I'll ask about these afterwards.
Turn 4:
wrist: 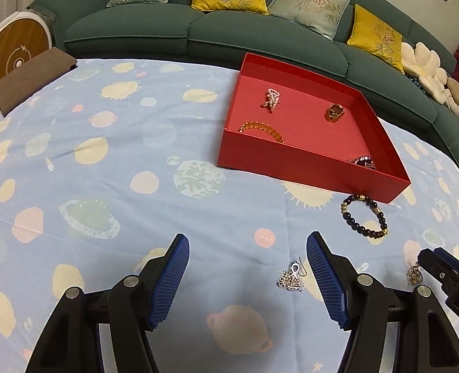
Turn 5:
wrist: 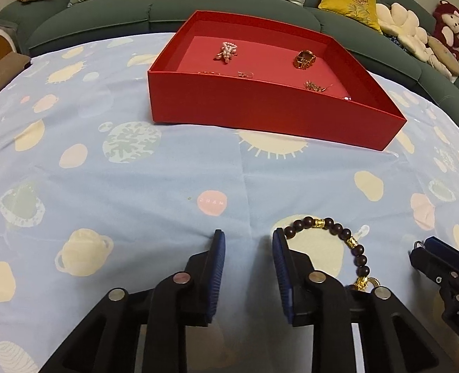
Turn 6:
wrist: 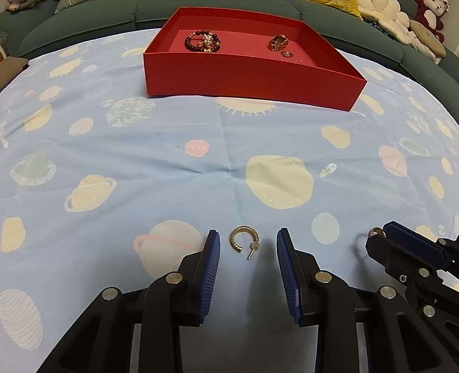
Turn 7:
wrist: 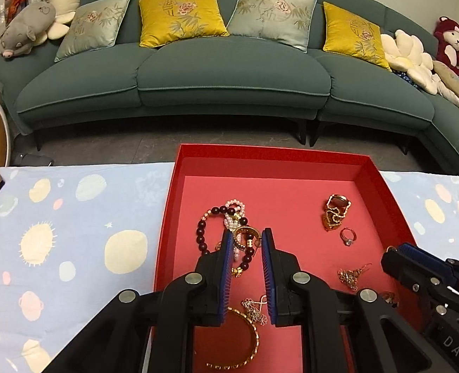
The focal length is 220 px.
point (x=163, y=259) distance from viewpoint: 157 millimetres
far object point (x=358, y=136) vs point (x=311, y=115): point (x=358, y=136)
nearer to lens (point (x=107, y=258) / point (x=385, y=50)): point (x=107, y=258)
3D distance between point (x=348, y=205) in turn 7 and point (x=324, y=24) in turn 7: 1203 millimetres
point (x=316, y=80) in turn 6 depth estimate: 195 millimetres
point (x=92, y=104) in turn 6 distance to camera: 194 millimetres
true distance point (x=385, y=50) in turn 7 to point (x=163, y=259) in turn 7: 1485 millimetres
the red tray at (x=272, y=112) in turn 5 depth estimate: 164 millimetres
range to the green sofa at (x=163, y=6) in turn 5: 607 millimetres
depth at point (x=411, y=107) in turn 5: 300 millimetres
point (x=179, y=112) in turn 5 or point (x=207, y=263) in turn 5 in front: point (x=207, y=263) in turn 5
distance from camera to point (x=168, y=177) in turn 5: 148 millimetres
